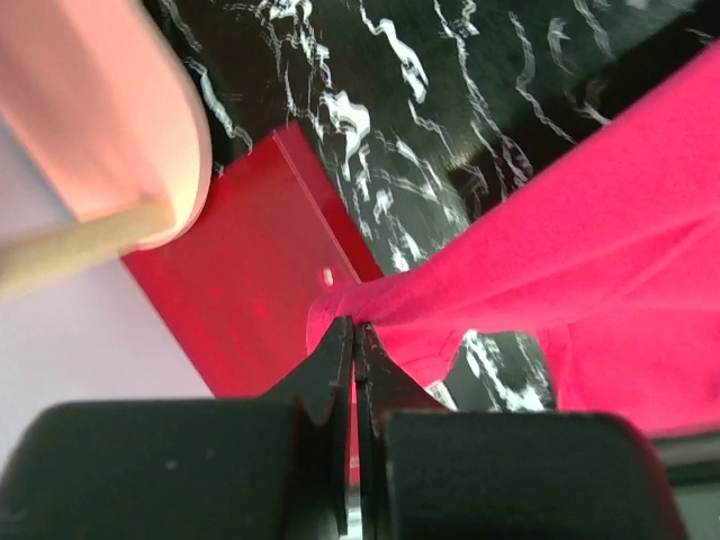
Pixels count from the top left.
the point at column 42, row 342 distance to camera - 35cm
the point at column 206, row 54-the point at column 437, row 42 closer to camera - The point at column 437, row 42
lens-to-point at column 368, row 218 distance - 33cm
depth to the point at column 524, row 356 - 32cm
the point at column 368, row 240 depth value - 33cm
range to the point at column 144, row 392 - 41cm
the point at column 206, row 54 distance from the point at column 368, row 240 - 18cm
